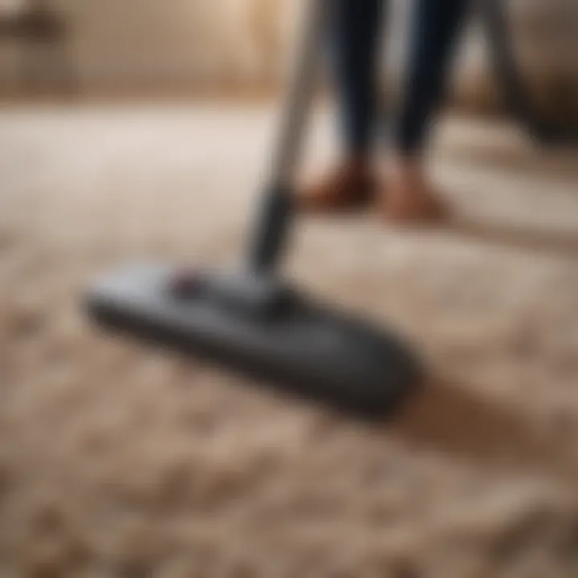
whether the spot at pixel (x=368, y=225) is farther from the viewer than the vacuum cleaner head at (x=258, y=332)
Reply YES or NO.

YES

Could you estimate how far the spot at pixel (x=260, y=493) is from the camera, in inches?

36.6 in

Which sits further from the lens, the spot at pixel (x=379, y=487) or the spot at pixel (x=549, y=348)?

The spot at pixel (x=549, y=348)

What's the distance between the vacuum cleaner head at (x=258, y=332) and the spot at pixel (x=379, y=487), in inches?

6.8 in

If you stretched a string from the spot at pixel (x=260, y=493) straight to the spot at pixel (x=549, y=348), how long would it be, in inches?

12.2 in

